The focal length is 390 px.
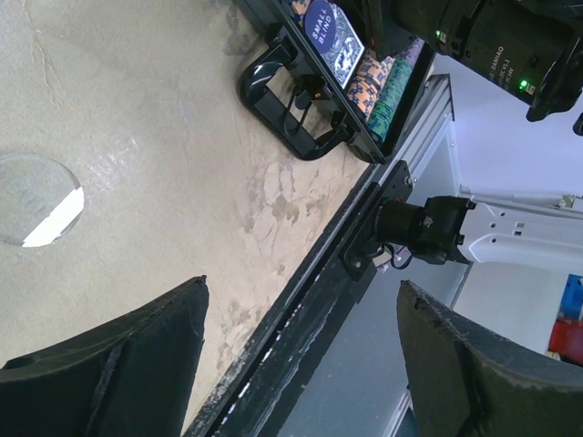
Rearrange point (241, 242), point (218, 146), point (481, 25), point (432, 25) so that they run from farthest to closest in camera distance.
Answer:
1. point (241, 242)
2. point (218, 146)
3. point (432, 25)
4. point (481, 25)

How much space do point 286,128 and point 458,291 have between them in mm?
832

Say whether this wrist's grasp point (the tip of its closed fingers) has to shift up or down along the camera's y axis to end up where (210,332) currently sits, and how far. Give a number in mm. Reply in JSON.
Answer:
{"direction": "down", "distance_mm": 88}

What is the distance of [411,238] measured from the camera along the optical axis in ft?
1.73

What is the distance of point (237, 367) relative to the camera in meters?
0.44

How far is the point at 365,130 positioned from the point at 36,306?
1.108 feet

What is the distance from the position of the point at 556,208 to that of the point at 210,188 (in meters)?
0.73

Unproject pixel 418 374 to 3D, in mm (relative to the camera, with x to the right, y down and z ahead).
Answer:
(37, 46, 111)

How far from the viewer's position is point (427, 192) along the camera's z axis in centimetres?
71.7

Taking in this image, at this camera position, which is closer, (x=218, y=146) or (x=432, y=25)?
(x=432, y=25)

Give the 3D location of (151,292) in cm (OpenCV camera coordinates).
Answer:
(-11.6, 6.2, 33.6)

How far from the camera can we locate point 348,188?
528 millimetres

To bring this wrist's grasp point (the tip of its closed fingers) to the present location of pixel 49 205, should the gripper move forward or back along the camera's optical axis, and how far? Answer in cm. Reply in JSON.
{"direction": "forward", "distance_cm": 11.8}

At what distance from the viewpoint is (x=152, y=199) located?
1.047 ft

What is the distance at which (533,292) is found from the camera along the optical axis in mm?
2581

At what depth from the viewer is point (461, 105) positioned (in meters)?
0.71

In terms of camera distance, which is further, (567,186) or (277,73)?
(567,186)

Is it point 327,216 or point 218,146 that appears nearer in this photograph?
point 218,146

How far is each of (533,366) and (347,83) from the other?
1.326 feet

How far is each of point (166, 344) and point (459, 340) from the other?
7.5 cm

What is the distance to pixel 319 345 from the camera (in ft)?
1.77

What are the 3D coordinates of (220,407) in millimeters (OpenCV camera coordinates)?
(-76, 205, 429)

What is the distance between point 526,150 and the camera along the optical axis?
0.70 metres

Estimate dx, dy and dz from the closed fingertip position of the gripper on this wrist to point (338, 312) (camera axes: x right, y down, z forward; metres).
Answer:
(0.064, 0.111, 0.414)

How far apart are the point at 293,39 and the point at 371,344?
0.52m

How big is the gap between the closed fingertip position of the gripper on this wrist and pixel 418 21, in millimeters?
178

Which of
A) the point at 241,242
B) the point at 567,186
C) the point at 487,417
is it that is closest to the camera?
the point at 487,417
